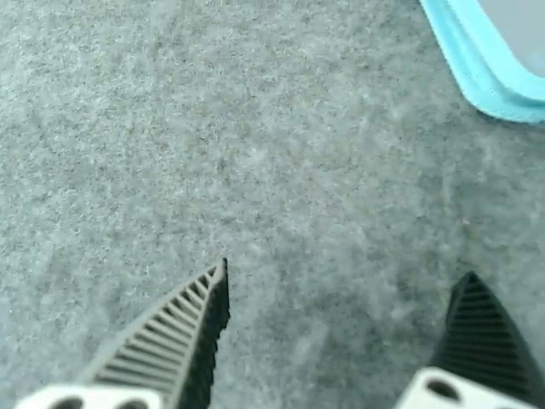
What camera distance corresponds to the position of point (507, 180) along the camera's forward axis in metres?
0.162

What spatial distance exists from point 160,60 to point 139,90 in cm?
2.3

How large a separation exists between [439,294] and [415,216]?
3.3cm

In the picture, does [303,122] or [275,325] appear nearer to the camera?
[275,325]

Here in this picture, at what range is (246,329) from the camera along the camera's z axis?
6.19 inches

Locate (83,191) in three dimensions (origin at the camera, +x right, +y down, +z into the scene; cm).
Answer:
(-9.5, -0.7, 19.6)

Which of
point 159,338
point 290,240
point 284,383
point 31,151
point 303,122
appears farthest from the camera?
point 31,151

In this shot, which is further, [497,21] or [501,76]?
[497,21]

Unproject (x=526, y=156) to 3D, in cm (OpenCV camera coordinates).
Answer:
(10.9, -2.1, 16.5)

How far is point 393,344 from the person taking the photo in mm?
146

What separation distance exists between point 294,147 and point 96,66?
134mm

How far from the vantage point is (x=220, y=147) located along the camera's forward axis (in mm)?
192

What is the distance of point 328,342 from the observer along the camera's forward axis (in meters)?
0.150

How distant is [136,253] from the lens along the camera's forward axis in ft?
0.585

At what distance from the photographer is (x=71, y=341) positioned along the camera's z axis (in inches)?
6.61

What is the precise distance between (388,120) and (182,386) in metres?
0.149

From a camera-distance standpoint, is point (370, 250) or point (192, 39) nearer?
point (370, 250)

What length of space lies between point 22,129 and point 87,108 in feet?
0.130

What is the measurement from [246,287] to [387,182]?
77 millimetres

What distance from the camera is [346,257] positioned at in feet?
0.529

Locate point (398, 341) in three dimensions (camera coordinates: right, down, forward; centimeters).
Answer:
(4.8, 5.1, 14.6)

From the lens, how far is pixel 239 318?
0.159m

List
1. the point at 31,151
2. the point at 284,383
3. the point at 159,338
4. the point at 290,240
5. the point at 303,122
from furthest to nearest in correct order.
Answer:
the point at 31,151 > the point at 303,122 > the point at 290,240 > the point at 284,383 > the point at 159,338
